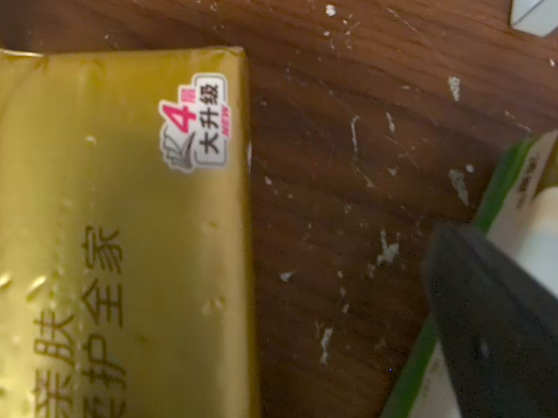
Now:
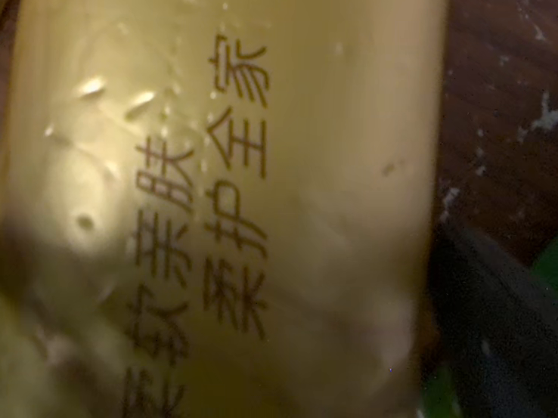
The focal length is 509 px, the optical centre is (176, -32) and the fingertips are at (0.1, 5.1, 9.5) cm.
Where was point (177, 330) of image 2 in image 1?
out of view
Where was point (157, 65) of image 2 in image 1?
[47, 255]
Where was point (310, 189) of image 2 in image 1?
[153, 329]
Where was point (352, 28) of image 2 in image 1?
[175, 206]
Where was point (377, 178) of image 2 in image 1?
[201, 312]
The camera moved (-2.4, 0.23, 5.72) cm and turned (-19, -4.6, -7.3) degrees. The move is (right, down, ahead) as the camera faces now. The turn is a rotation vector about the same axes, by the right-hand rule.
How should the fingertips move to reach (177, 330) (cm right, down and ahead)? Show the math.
Same point in image 1: out of view, so can't triangulate
Depth by eye ≈ 8.2 cm
Right of the camera ≈ 0.0 cm
Down from the camera ≈ 5.5 cm
Offset = (right, down, depth) − fingertips = (0.0, 5.5, 8.2) − (0.1, 5.1, 9.5) = (-0.1, 0.4, -1.3) cm
Would closing now pinch that exact spot? yes
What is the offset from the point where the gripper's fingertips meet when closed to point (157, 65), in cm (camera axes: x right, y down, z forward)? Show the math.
Same point in image 1: (47, 255)
Lens distortion: small
With the camera's turn undone = (47, 255) rotated by (19, 4.6, 7.3) degrees = (81, 46)
Shift in x = 81 − 157 = -76 px
Pixels from centre = 81 − 176 = -95 px
Depth = (focal length × move right − pixels from centre × move ahead) / shift = (509 × (-2.4) − (-95) × 5.72) / (-76) = (-1221.6 − (-543.4)) / (-76) = -678.2 / (-76) = 8.9 cm
Right of the camera = (x − centre x) × depth / focal length = (157 − 176) × 8.9 / 509 = -0.3 cm
Down from the camera = (y − centre y) × depth / focal length = (65 − (-32)) × 8.9 / 509 = 1.7 cm
Offset = (right, down, depth) − fingertips = (-0.3, 1.7, 8.9) − (0.1, 5.1, 9.5) = (-0.4, -3.4, -0.6) cm
Would closing now pinch that exact spot? no
